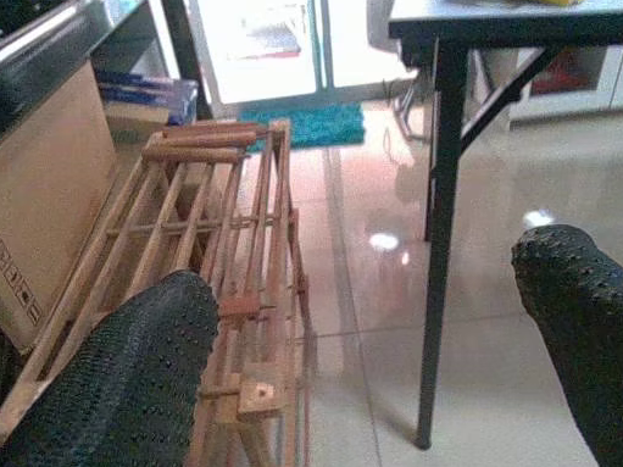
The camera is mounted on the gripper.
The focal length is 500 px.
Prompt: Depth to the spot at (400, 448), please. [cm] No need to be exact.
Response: 84 cm

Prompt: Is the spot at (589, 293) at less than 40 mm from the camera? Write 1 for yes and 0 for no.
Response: 0

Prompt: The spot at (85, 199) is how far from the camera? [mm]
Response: 739 mm

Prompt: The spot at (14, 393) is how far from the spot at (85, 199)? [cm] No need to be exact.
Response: 35 cm

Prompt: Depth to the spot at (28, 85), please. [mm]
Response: 574 mm

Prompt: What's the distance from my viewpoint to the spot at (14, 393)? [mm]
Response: 451 mm

